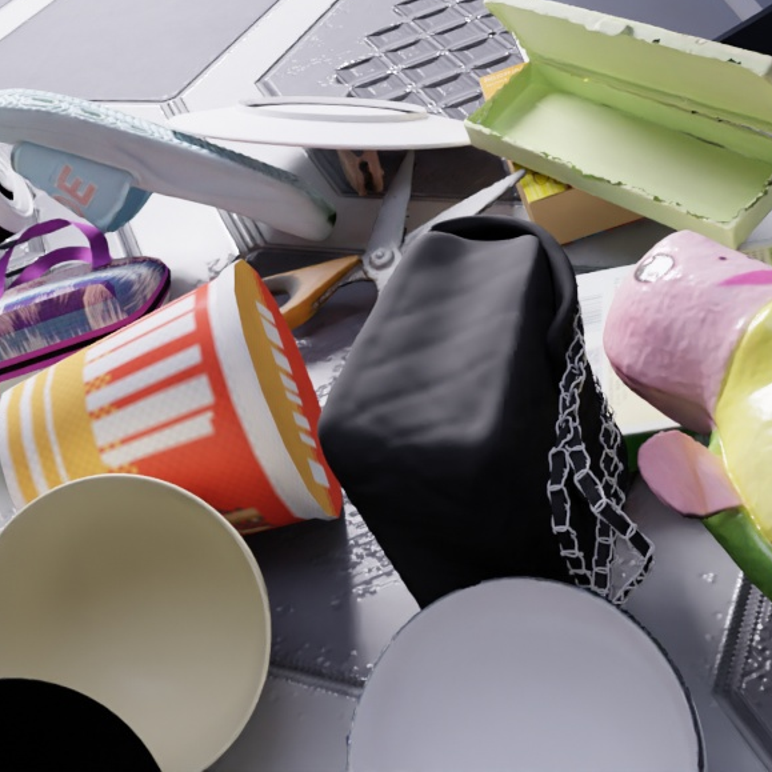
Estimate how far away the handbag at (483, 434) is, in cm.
46.0
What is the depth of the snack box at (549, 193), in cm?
73.3
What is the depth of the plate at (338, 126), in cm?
79.1
